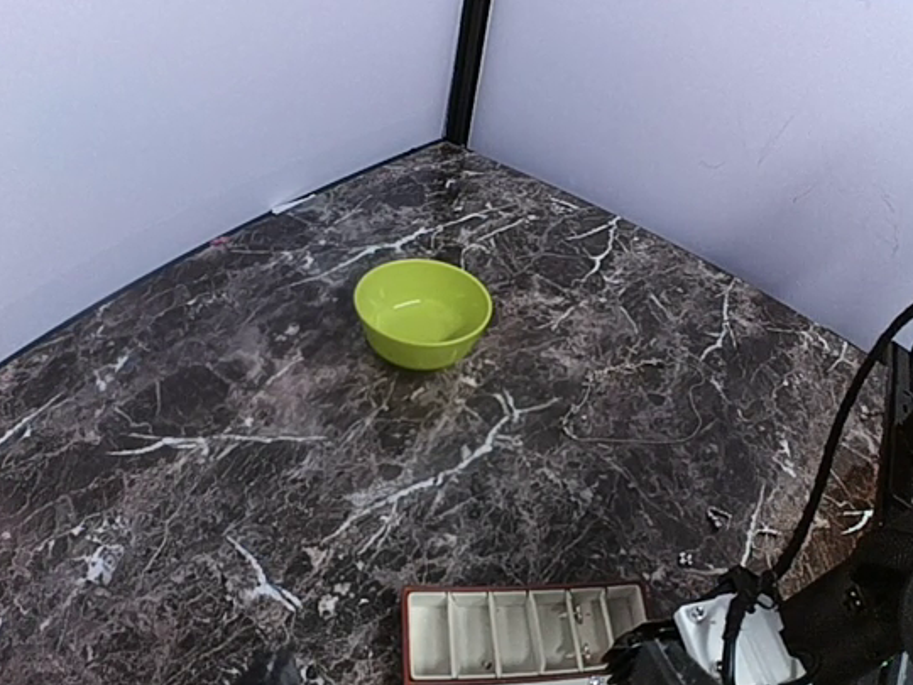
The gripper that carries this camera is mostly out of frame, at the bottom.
In the gripper's forward direction, the gap from the tips to the bowl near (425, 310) measures 43.5 cm.
With respect to the gripper tips, the lateral displacement of the bowl is 3.4 cm to the left.
